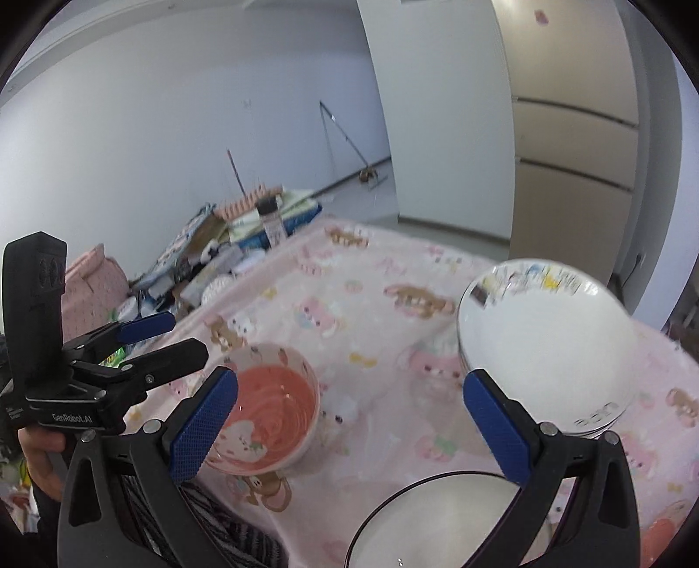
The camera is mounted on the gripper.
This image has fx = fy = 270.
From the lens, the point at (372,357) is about 26.9 cm away.
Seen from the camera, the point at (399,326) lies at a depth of 29.3 cm.
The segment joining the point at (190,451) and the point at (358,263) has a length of 36.2 cm.
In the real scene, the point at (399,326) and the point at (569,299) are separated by 20.5 cm, point to point.
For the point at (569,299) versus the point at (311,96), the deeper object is the point at (311,96).
